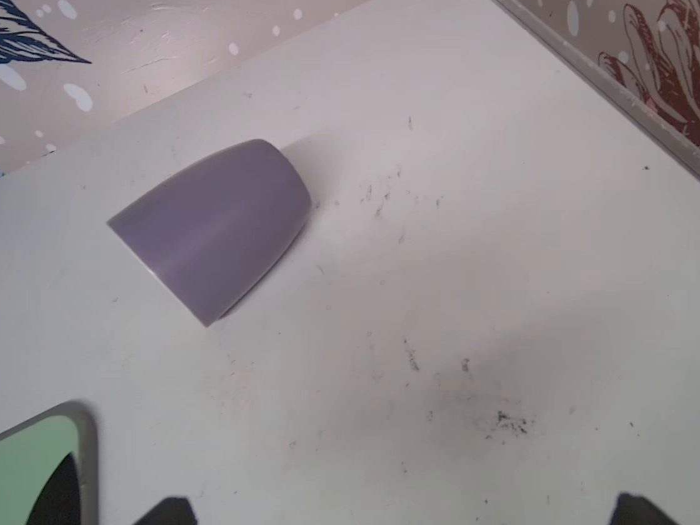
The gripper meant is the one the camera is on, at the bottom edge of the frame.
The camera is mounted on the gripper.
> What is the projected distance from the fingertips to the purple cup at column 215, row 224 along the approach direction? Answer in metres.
0.179 metres
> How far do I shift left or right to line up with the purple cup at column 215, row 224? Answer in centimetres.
Left 11.3 centimetres
